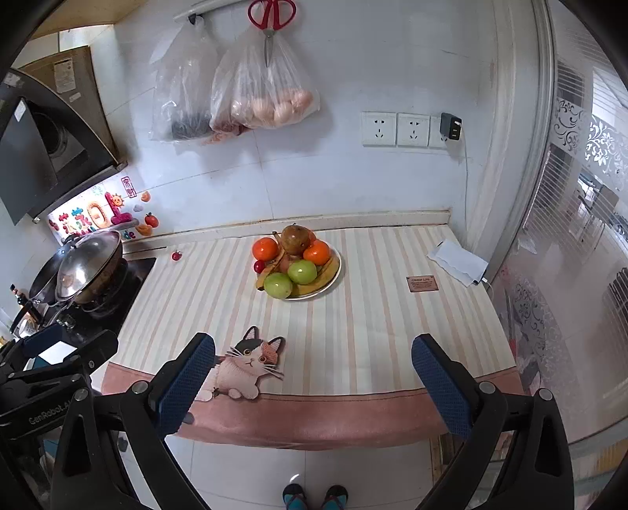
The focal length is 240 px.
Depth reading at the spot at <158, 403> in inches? approximately 2.5 inches
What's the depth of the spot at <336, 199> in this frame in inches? approximately 26.7 inches
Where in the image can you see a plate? <336, 275>
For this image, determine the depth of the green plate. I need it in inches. I can't find the green plate in this picture.
